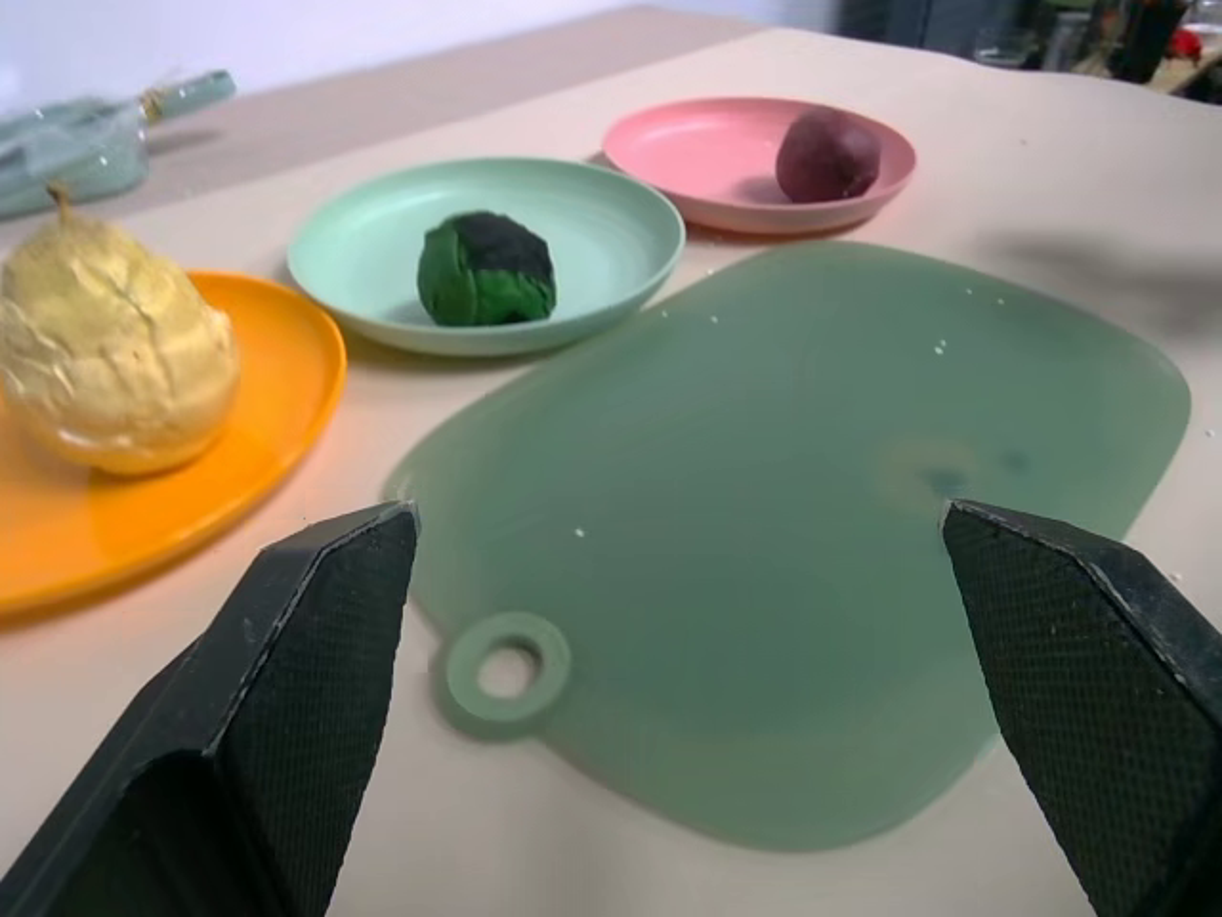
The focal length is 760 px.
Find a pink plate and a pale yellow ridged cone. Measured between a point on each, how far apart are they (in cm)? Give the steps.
Pink plate: at (707, 151), depth ≈ 50.3 cm
Pale yellow ridged cone: at (117, 354), depth ≈ 22.9 cm
Offset across the image ≈ 27.8 cm
Depth offset = 50.3 - 22.9 = 27.4 cm
Straight-line distance = √(offset across the image² + depth offset²) = √(27.8² + 27.4²) = 39.0 cm
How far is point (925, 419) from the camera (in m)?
0.287
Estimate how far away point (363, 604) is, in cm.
8.1
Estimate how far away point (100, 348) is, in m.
0.226
